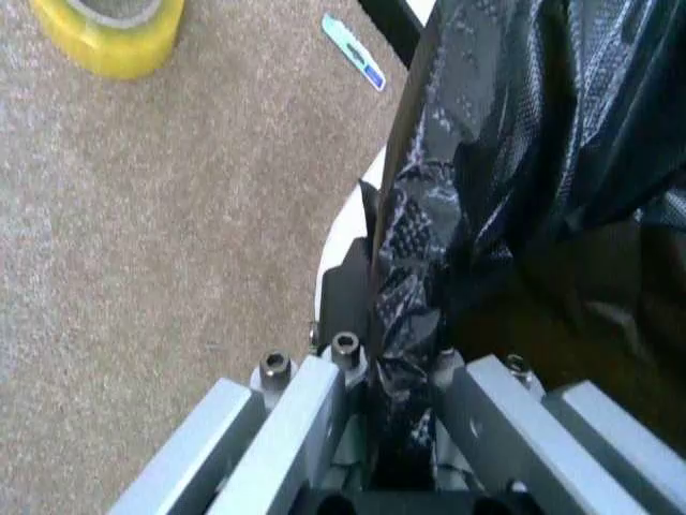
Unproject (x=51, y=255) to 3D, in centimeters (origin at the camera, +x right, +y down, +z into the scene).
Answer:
(-24.7, -0.3, 29.2)

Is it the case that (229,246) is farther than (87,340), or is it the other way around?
(229,246)

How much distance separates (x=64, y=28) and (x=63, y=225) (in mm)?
121

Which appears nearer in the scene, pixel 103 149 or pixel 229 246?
pixel 103 149

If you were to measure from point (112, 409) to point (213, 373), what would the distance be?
0.295 feet

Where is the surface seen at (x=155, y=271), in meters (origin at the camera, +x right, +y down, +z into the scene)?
(-0.179, 0.009, 0.333)

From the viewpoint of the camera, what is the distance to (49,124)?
29.4 centimetres

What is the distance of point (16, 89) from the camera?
0.284 m

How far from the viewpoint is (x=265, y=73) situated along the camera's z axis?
1.306 feet

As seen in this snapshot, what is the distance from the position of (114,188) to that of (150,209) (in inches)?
1.29

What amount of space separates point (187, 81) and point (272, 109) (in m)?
0.093

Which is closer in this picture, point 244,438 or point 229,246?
point 244,438

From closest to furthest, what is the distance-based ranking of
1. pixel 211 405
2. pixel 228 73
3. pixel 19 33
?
pixel 211 405, pixel 19 33, pixel 228 73

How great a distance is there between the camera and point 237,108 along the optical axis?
1.245ft

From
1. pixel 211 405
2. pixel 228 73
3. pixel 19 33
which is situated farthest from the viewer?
pixel 228 73

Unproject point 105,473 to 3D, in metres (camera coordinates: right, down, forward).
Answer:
(-0.209, 0.142, 0.303)

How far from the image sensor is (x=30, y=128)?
0.941 ft

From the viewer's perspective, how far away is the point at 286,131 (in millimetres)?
410

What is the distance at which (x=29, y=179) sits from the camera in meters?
0.286

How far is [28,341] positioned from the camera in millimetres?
281

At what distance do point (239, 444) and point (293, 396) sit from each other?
1.4cm

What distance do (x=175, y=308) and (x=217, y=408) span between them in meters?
0.296

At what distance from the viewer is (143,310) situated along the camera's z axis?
325mm
